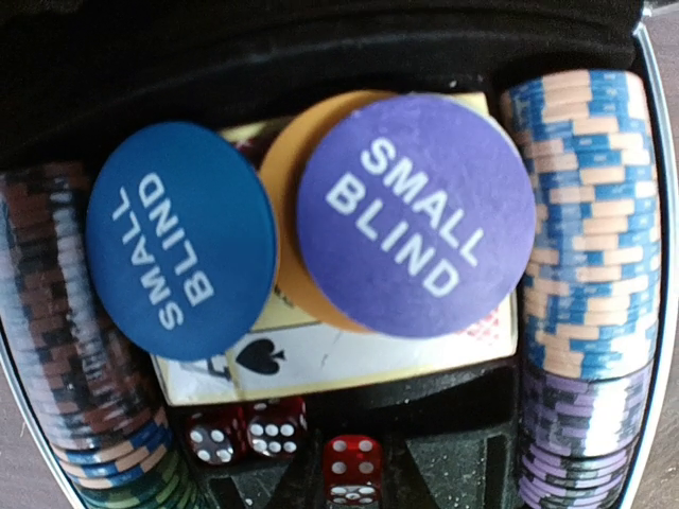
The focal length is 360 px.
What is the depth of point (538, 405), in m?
0.081
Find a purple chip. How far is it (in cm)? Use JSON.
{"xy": [416, 202], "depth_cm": 6.4}
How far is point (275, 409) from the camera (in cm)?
9.0
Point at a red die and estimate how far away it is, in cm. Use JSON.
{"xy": [277, 421], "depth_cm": 8.9}
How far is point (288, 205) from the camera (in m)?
0.066
